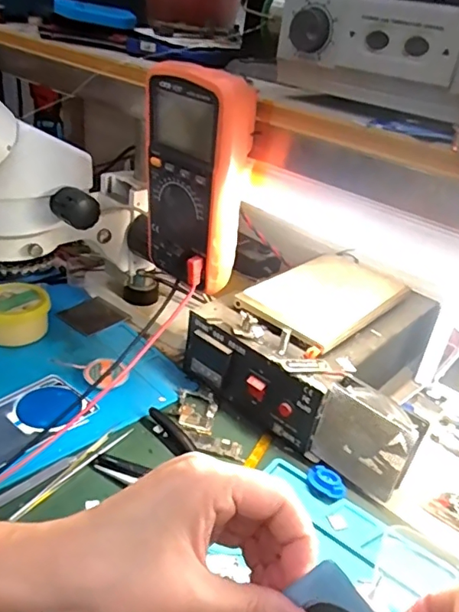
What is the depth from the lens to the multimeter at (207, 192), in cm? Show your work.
Edge pixels: (206, 67), (179, 279)
Actual span across the line of sight ≈ 18.1 cm
Span in pixels = sqrt((206 - 179)^2 + (279 - 67)^2) = 214 px
Focal length ≈ 510 px
Distance from the camera = focal length * actual span / span in pixels = 510 * 18.1 / 214 = 43.1 cm
